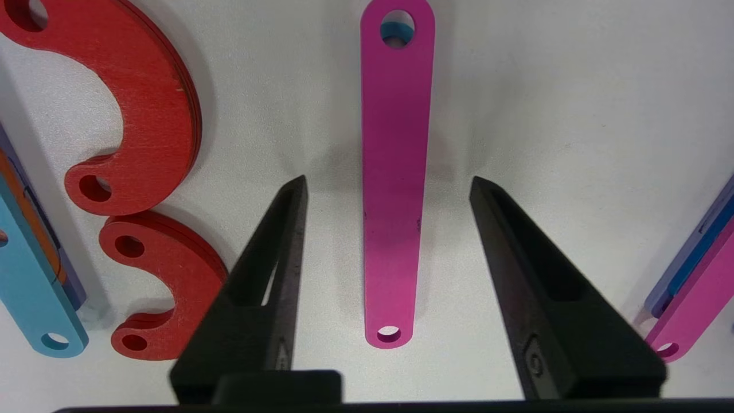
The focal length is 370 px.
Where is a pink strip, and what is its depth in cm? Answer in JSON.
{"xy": [396, 67], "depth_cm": 10.3}
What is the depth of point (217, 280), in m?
0.138
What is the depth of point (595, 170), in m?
0.130
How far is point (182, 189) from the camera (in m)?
0.128
